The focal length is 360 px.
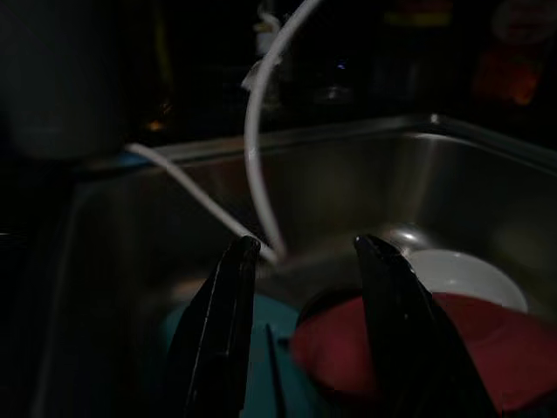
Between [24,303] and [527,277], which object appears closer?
[24,303]

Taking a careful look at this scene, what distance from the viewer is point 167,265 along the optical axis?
43.6 cm

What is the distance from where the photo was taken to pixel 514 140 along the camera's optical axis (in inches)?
17.68

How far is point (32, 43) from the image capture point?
0.921 feet

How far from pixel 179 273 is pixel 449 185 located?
0.396 m

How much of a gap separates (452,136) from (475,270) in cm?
19.0

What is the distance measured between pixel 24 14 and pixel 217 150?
0.211m

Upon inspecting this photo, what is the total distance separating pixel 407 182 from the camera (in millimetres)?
534

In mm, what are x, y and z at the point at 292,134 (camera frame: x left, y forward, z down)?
(-17, 461, -97)

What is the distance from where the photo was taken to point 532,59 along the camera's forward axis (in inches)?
18.81

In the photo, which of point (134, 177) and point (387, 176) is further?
point (387, 176)

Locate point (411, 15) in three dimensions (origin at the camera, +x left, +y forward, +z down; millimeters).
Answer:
(-183, 483, -268)

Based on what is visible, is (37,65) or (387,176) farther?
(387,176)

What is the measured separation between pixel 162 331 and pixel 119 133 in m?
0.221

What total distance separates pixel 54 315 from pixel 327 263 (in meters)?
0.366

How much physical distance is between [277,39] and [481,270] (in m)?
0.386

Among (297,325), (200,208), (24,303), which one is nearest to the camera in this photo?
(24,303)

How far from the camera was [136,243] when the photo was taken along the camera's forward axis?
15.66 inches

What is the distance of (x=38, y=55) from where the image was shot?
0.940ft

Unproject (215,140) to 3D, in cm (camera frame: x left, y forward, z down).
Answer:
(7.7, 42.9, -8.4)

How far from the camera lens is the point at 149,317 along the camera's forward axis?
411mm

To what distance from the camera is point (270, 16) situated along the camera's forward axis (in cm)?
42.6

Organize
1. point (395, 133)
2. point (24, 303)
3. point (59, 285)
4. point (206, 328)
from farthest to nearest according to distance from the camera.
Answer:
point (395, 133) > point (59, 285) > point (24, 303) > point (206, 328)
